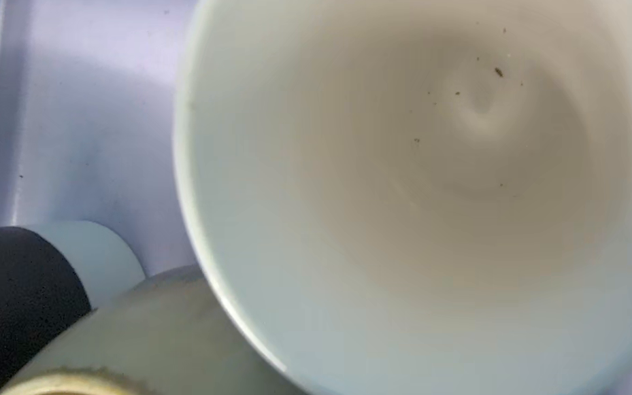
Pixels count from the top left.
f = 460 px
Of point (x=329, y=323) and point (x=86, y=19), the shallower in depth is point (x=329, y=323).
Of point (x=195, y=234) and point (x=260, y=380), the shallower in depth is point (x=195, y=234).
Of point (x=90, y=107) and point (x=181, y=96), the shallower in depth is point (x=181, y=96).
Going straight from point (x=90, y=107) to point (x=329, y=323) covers 7.4 inches.
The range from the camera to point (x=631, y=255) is 2.6 inches.
